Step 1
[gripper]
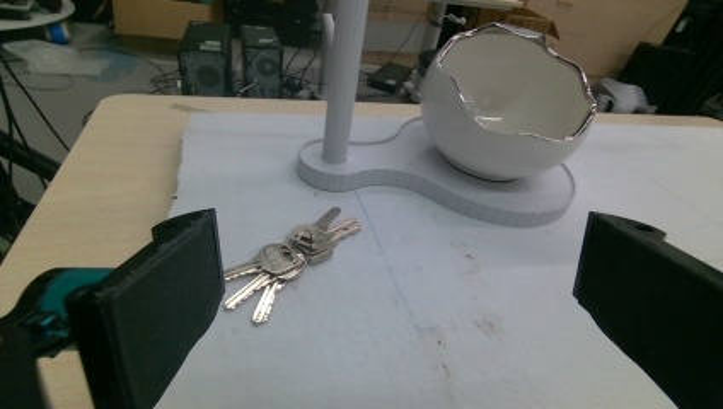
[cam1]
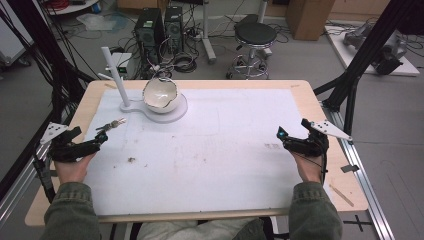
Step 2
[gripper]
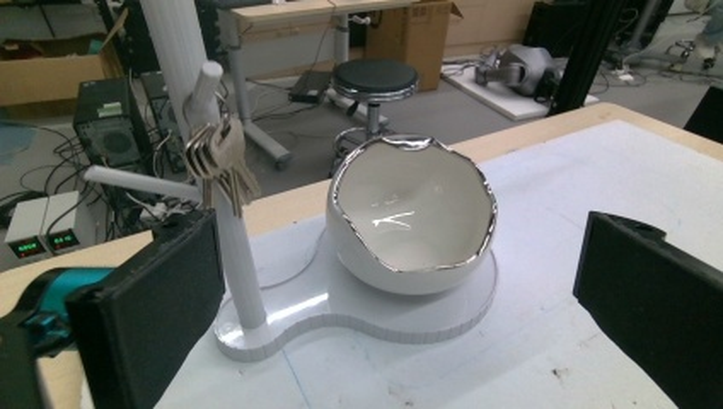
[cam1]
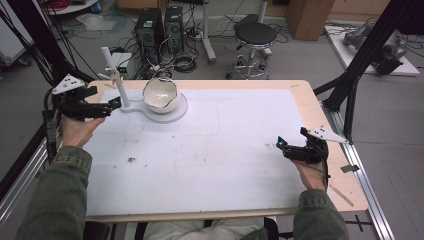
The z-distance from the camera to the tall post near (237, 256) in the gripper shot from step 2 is 23.4 centimetres.
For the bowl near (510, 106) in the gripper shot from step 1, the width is 13.0 centimetres.
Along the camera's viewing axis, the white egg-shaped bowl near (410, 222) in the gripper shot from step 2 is 34.9 centimetres out.
